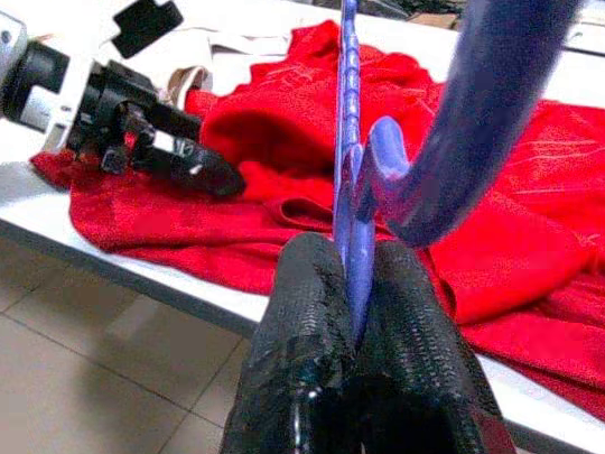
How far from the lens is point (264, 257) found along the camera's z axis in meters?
0.226

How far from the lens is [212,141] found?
0.287m

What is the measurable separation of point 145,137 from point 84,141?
4.1 centimetres

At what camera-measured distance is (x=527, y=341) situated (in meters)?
0.186

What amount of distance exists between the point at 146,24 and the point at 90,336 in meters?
0.914

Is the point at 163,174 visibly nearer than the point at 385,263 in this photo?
No

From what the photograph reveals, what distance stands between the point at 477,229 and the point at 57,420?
92.4cm

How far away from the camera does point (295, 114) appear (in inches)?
10.80

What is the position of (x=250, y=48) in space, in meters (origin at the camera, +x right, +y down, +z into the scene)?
(-0.061, -0.206, 0.524)

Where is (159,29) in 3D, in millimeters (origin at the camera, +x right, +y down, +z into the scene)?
(-87, -119, 275)

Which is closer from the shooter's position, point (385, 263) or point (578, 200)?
point (385, 263)

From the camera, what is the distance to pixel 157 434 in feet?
2.808

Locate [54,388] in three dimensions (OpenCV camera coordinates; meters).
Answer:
(-0.502, 0.326, 0.915)

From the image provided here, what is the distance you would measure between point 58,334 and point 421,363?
113.3 centimetres

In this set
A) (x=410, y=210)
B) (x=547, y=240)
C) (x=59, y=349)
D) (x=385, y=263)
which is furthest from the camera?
(x=59, y=349)

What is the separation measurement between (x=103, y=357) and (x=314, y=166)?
0.878 meters

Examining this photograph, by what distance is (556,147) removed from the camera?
0.328 meters

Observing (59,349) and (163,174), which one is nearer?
(163,174)

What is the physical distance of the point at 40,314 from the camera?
1.057m

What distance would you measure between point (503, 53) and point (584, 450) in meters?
0.175

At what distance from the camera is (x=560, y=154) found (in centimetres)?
32.1

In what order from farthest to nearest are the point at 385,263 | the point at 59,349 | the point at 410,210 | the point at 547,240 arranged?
1. the point at 59,349
2. the point at 547,240
3. the point at 385,263
4. the point at 410,210

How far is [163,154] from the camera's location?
0.251 metres
